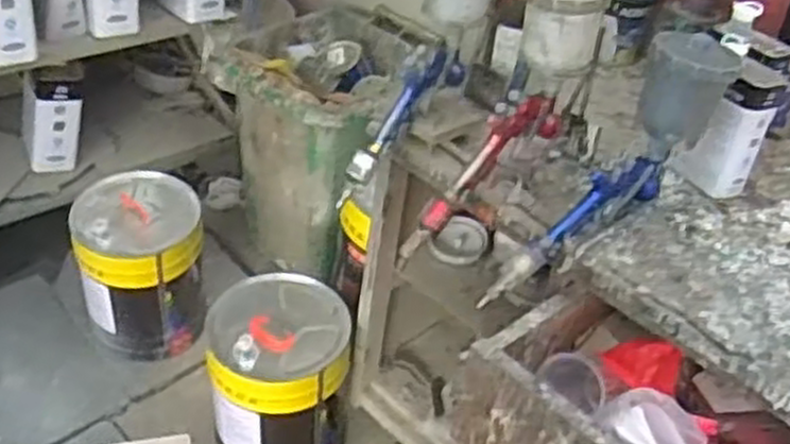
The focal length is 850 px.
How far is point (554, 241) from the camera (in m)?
1.073
